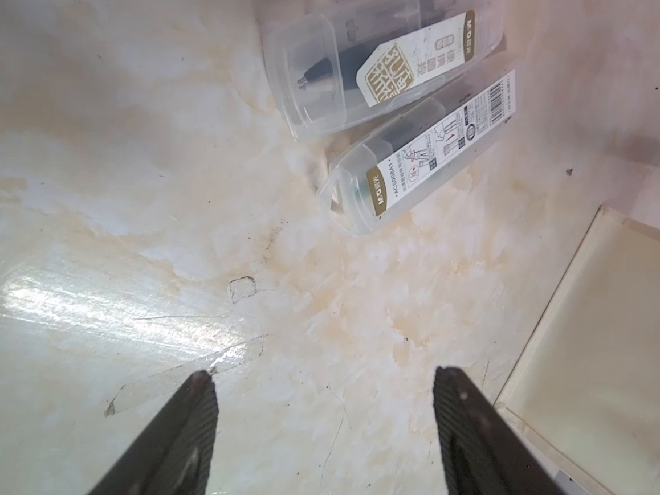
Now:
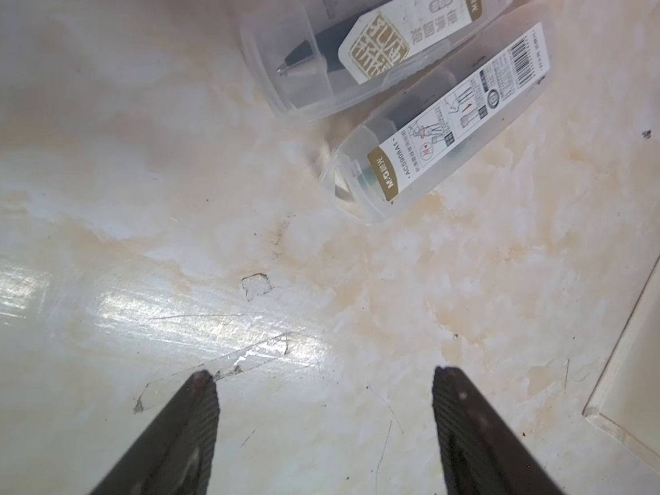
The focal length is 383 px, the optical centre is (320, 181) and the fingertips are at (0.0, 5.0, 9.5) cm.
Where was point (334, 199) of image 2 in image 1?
[328, 210]
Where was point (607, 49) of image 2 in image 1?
[552, 98]
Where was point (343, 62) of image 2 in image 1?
[359, 85]
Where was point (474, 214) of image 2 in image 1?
[436, 231]
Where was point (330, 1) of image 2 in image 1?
[353, 25]
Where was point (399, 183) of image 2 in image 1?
[388, 200]
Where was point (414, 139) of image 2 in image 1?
[406, 162]
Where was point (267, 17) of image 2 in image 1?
[296, 32]
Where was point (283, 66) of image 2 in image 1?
[303, 80]
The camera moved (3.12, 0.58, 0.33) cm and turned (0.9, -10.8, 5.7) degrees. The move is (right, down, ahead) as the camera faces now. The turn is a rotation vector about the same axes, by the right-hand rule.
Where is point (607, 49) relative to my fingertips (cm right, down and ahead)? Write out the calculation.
Match in image 1: (552, 98)
Lens distortion: small
With the camera's turn undone = (552, 98) rotated by (-0.9, 10.8, -5.7) degrees = (652, 63)
Parallax in x = 652 − 607 = 45 px
Pixels from centre = 652 − 320 = 332 px
Depth = (focal length × move right − pixels from centre × move ahead) / parallax = (383 × 3.12 − 332 × 0.33) / 45 = (1194.96 − 109.56) / 45 = 1085.4 / 45 = 24.1 cm
Right of the camera ≈ 18.1 cm
Down from the camera ≈ -7.7 cm
From the fingertips = (right, down, depth) − fingertips = (18.1, -7.7, 24.1) − (0.0, 5.0, 9.5) = (18.1, -12.7, 14.6) cm
Between the fingers? no
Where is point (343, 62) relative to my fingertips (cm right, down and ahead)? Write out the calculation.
Match in image 1: (359, 85)
Lens distortion: small
With the camera's turn undone = (359, 85) rotated by (-0.9, 10.8, -5.7) degrees = (424, 81)
Parallax in x = 424 − 343 = 81 px
Pixels from centre = 424 − 320 = 104 px
Depth = (focal length × move right − pixels from centre × move ahead) / parallax = (383 × 3.12 − 104 × 0.33) / 81 = (1194.96 − 34.32) / 81 = 1160.64 / 81 = 14.3 cm
Right of the camera ≈ 0.9 cm
Down from the camera ≈ -4.1 cm
From the fingertips = (right, down, depth) − fingertips = (0.9, -4.1, 14.3) − (0.0, 5.0, 9.5) = (0.9, -9.1, 4.8) cm
Between the fingers? no
